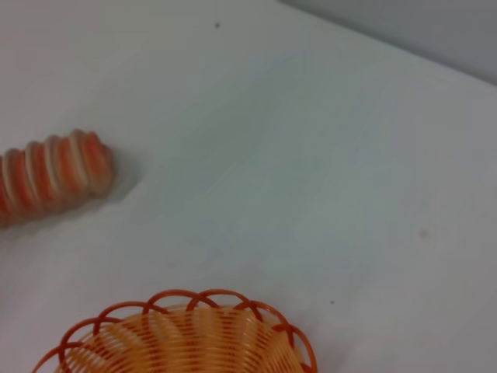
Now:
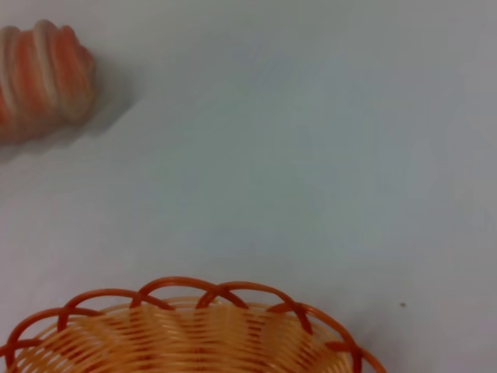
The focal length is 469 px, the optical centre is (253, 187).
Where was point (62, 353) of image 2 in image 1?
[96, 352]
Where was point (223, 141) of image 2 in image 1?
[204, 200]
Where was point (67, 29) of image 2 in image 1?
[92, 133]
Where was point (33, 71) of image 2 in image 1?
[71, 164]
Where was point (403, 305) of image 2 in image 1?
[332, 302]
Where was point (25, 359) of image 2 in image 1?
[71, 357]
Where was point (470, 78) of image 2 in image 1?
[373, 142]
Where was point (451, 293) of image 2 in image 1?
[364, 291]
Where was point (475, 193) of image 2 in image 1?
[378, 221]
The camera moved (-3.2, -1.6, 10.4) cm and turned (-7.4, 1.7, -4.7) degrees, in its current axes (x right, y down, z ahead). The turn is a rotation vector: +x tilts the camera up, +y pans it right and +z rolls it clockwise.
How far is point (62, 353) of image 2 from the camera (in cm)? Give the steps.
In image 1: (96, 352)
Lens distortion: small
Corrected for the turn = (96, 352) rotated by (7.4, -1.7, 4.7) degrees = (76, 275)
Disparity in y = 275 - 353 = -78 px
Pixels from centre = 275 - 187 = 88 px
Depth = (focal length × move down - pixels from centre × move ahead) / disparity = (469 × (-1.6) - 88 × 10.4) / (-78) = (-750.4 - 915.2) / (-78) = -1665.6 / (-78) = 21.4 cm
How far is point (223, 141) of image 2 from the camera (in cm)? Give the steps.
In image 1: (204, 200)
Lens distortion: small
Corrected for the turn = (204, 200) rotated by (7.4, -1.7, 4.7) degrees = (191, 135)
Disparity in x = 191 - 223 = -32 px
Pixels from centre = 191 - 253 = -62 px
Depth = (focal length × move right - pixels from centre × move ahead) / disparity = (469 × (-3.2) - (-62) × 10.4) / (-32) = (-1500.8 - (-644.8)) / (-32) = -856 / (-32) = 26.8 cm
